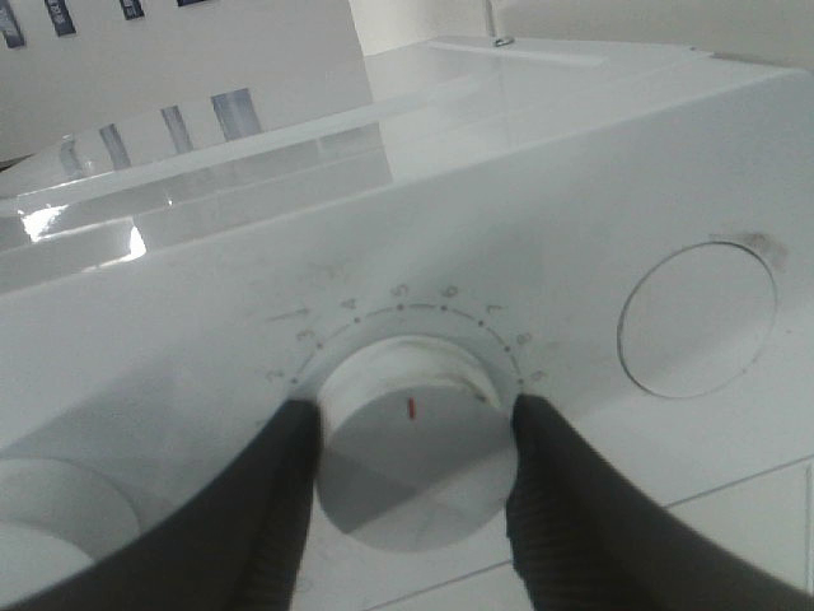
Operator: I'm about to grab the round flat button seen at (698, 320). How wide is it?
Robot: about 3.6 cm
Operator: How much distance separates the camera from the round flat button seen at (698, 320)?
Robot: about 13.2 cm
